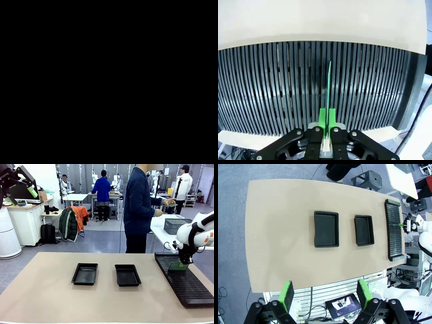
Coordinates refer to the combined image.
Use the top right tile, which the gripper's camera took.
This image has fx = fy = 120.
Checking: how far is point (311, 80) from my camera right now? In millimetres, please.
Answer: 184 millimetres
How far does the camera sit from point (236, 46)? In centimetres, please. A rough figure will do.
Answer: 16 centimetres
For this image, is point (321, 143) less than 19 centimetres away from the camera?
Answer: yes
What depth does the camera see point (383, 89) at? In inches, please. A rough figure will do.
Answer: 8 inches
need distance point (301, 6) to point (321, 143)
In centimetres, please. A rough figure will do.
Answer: 19 centimetres
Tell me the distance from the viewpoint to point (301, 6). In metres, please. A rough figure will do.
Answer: 0.16 metres
